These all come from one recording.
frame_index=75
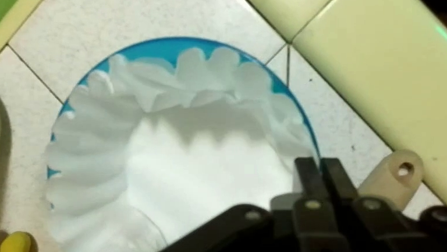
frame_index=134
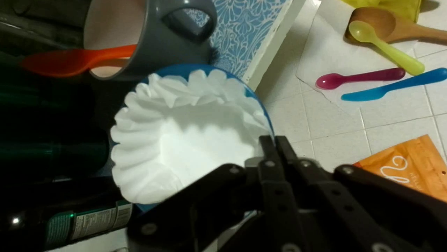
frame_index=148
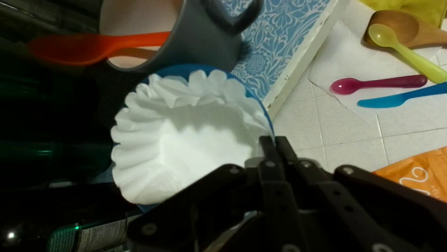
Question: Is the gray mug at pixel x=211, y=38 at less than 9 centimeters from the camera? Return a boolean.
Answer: False

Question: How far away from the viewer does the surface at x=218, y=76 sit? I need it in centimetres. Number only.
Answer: 17.8

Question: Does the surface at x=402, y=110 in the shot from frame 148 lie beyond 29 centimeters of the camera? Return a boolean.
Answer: True

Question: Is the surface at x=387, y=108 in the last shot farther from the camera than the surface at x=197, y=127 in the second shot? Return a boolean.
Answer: True

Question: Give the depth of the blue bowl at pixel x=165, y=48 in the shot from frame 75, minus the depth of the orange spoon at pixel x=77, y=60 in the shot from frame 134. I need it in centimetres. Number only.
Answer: -6.0

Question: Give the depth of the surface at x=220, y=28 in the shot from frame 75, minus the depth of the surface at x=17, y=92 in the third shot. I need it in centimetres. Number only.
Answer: -8.3

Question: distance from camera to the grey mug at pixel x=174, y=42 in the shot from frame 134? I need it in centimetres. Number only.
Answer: 22.9

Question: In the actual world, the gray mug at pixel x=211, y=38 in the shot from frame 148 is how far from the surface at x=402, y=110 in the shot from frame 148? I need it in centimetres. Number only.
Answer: 42.9

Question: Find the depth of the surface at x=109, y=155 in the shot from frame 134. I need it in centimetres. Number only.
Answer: 38.0

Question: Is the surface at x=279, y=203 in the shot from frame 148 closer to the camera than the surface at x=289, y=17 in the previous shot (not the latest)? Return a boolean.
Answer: True

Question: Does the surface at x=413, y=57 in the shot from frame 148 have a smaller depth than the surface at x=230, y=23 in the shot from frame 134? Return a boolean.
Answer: False

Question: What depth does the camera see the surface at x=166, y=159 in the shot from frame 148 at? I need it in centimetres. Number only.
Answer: 20.6

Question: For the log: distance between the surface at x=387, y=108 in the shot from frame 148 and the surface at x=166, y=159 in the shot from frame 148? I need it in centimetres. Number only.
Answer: 45.1

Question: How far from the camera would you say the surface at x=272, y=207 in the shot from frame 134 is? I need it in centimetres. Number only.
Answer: 8.9

